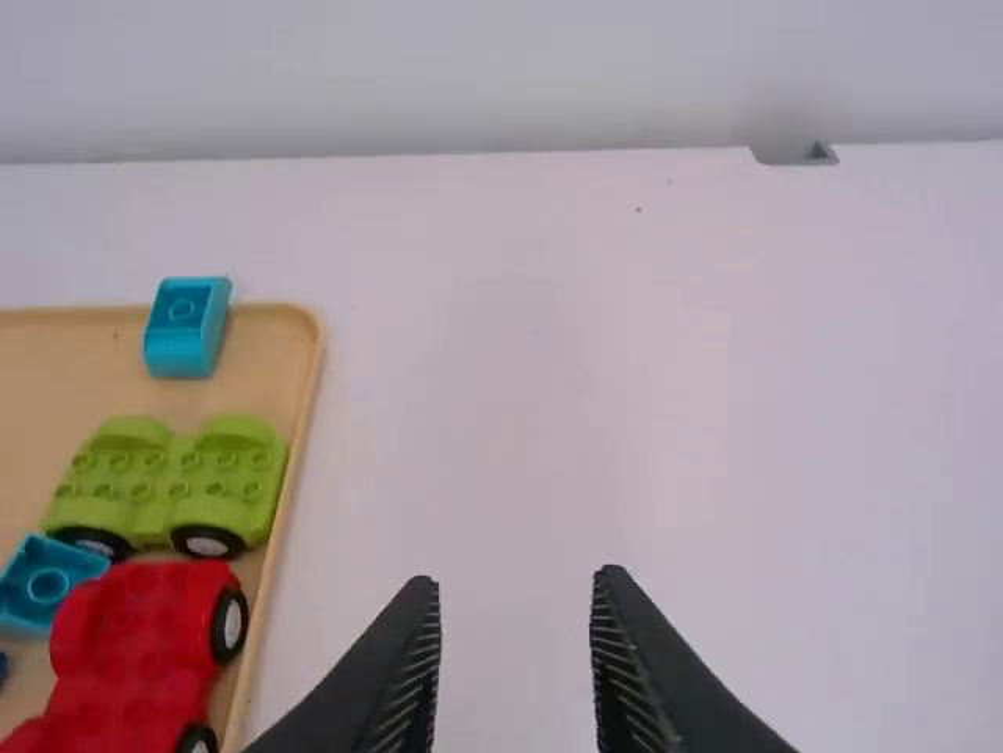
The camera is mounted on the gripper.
Next, the distance between the blue block @ (187, 325) and the smaller blue brick @ (47, 581). Tell me briefly.
~14.0 centimeters

Give me a length estimate for the blue block. Tell me briefly.
About 5.7 centimeters, I think.

